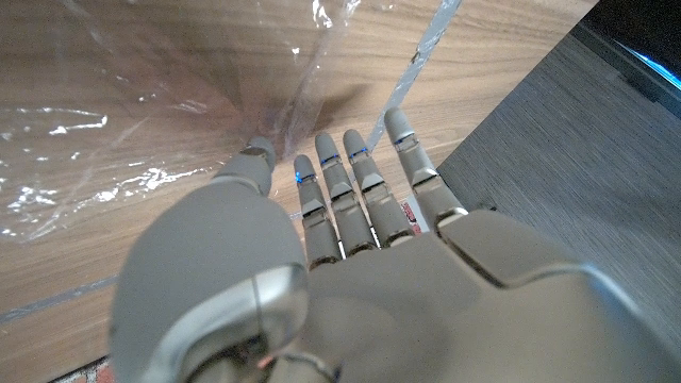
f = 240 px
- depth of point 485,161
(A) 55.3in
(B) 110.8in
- (A)
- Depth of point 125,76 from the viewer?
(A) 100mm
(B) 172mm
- (A)
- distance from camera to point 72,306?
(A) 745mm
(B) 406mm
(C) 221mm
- (C)
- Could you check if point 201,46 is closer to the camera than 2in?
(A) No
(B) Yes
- (A)
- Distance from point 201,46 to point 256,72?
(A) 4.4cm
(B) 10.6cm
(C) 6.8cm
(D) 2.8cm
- (D)
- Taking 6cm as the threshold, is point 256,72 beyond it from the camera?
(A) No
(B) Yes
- (B)
